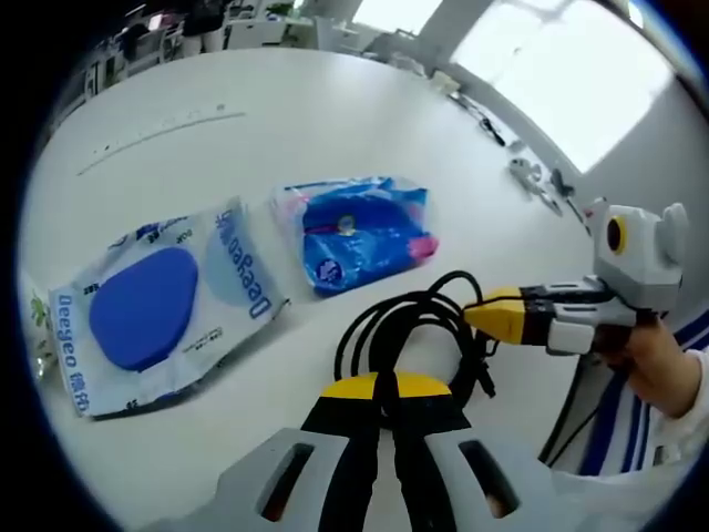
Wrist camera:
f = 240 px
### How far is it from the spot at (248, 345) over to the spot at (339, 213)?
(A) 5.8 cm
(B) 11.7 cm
B

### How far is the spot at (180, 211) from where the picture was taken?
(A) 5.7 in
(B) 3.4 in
A

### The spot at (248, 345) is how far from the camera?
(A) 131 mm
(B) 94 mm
A

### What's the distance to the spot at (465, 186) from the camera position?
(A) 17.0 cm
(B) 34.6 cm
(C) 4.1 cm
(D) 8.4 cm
B

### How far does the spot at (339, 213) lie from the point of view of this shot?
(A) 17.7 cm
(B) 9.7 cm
A

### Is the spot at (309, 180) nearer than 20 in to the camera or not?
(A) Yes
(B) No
A

